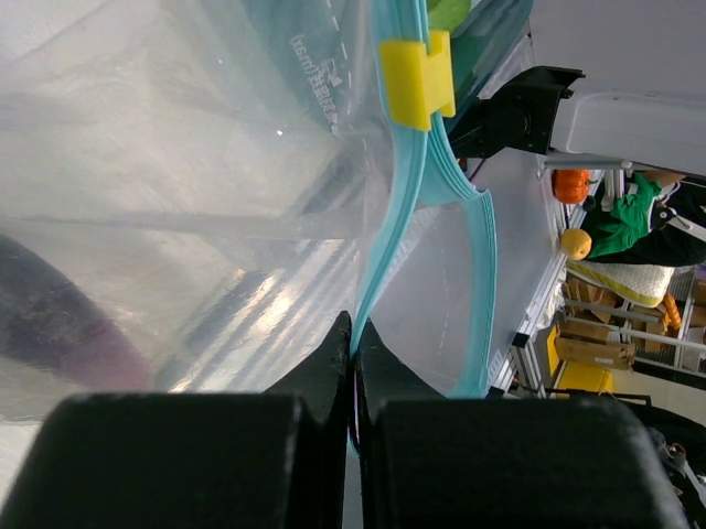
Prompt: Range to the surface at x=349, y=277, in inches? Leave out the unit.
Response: 17.1

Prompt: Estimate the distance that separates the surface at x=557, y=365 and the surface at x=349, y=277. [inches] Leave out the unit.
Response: 175.3

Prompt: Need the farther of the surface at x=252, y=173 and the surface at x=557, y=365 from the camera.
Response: surface at x=557, y=365

